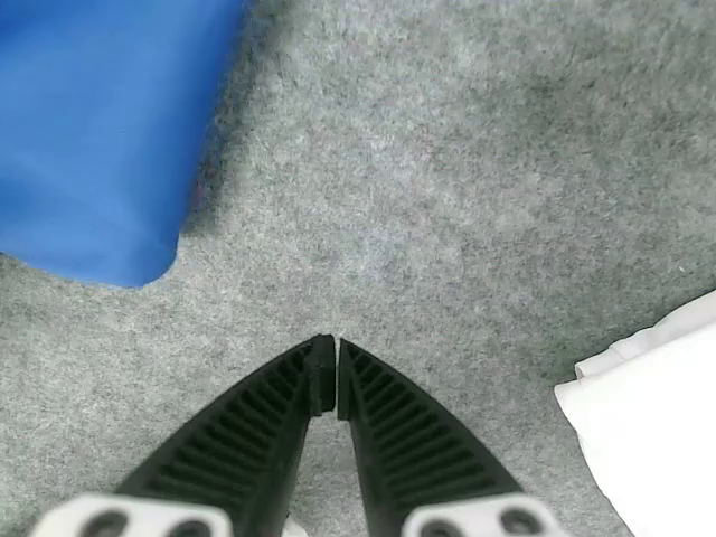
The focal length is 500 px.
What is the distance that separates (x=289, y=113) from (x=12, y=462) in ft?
0.76

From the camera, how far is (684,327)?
0.705 ft

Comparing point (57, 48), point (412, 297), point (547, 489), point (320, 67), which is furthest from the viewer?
point (547, 489)

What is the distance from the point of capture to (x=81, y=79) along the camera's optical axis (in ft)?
0.48

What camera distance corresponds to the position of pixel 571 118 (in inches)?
7.88

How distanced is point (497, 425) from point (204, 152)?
0.622 ft

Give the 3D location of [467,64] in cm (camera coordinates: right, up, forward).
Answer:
(3.8, 7.8, 19.3)

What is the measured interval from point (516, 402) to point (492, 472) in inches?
6.87

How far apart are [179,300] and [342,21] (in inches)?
5.40

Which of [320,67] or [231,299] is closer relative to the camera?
[320,67]

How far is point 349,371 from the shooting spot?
12.0cm

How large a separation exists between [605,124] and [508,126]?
39 millimetres

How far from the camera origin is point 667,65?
7.60 inches

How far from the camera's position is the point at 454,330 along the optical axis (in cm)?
23.6

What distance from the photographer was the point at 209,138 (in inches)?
8.00

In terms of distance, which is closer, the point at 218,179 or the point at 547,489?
the point at 218,179

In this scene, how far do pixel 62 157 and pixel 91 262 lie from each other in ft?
0.12

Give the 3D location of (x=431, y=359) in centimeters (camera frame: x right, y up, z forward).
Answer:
(3.0, -4.3, 24.2)

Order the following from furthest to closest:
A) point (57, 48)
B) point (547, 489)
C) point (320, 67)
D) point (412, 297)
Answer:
point (547, 489) → point (412, 297) → point (320, 67) → point (57, 48)

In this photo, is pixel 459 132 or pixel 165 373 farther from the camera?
pixel 165 373

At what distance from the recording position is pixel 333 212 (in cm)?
21.5

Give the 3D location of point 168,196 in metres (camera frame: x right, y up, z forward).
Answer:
(-0.068, 0.025, 0.172)

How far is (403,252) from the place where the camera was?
8.71 inches
